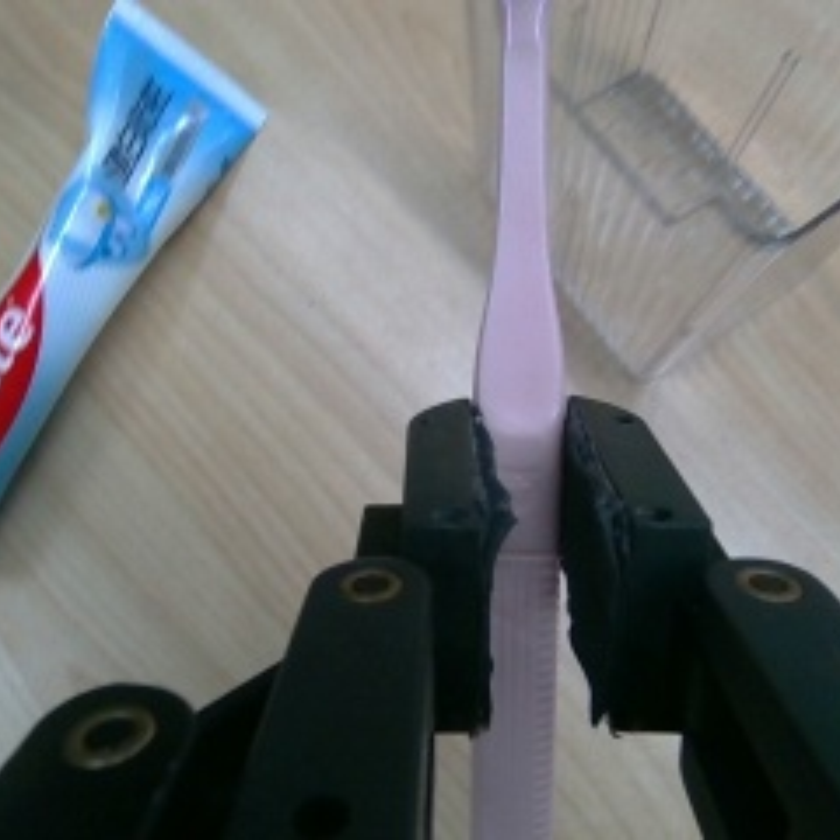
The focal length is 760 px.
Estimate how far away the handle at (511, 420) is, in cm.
9.0
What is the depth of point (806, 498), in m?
0.239
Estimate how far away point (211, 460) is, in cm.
24.6
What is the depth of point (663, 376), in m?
0.245
